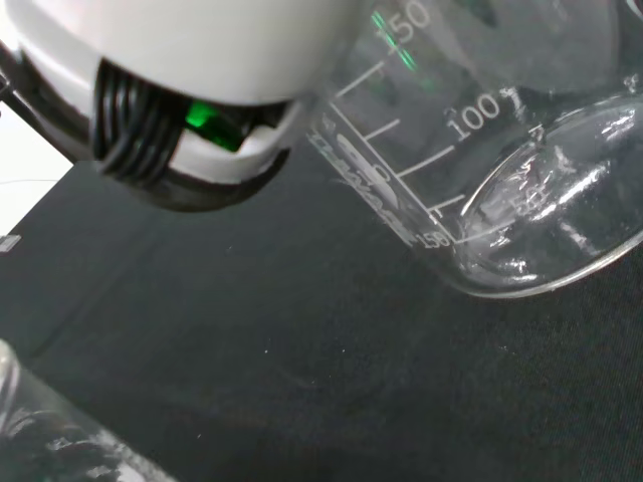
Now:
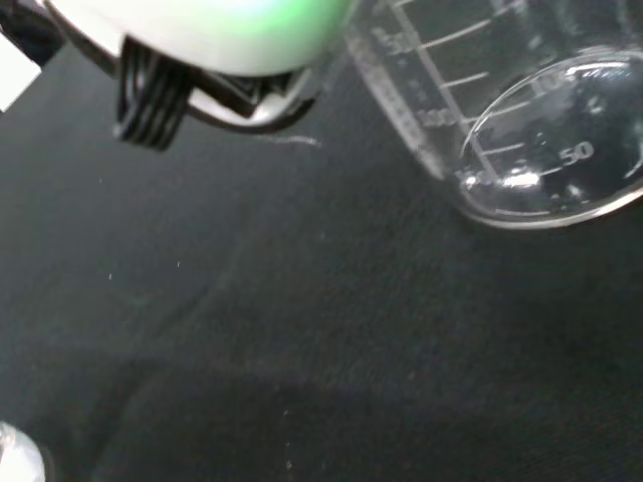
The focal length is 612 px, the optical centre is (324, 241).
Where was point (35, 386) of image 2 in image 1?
[205, 455]
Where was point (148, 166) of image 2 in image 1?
[283, 242]
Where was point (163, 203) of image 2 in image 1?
[311, 284]
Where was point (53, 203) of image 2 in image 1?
[179, 265]
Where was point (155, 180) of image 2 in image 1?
[295, 258]
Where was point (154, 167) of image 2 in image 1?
[290, 244]
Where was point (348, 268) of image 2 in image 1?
[544, 383]
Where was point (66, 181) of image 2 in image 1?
[189, 244]
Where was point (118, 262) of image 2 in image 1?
[272, 339]
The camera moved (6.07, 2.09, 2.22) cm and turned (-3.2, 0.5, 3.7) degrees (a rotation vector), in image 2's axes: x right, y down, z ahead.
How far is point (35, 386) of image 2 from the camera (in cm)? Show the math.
Same point in image 1: (205, 455)
Lens distortion: small
Without the rotation = (205, 455) rotated by (3.2, -0.5, -3.7) degrees = (214, 425)
Disparity in x = 214 − 35 = 179 px
Pixels from centre = 214 − 324 = -110 px
Depth = (focal length × move right − pixels from centre × move ahead) ÷ disparity = (612 × 6.07 − (-110) × 2.22) ÷ 179 = (3714.84 − (-244.2)) ÷ 179 = 3959.04 ÷ 179 = 22.1 cm
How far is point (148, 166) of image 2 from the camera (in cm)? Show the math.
Same point in image 1: (283, 242)
Lens distortion: small
Without the rotation = (283, 242) rotated by (3.2, -0.5, -3.7) degrees = (277, 211)
Disparity in x = 277 − 148 = 129 px
Pixels from centre = 277 − 324 = -47 px
Depth = (focal length × move right − pixels from centre × move ahead) ÷ disparity = (612 × 6.07 − (-47) × 2.22) ÷ 129 = (3714.84 − (-104.34)) ÷ 129 = 3819.18 ÷ 129 = 29.6 cm
